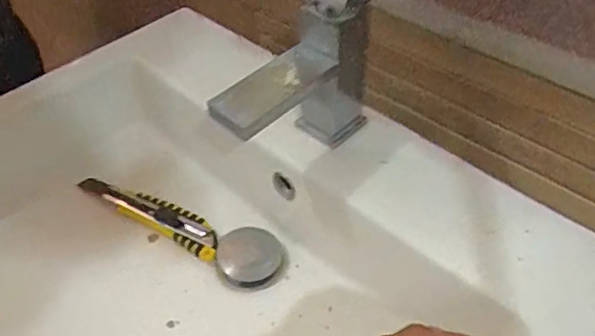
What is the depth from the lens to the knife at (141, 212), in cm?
58.6
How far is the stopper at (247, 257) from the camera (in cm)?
56.8
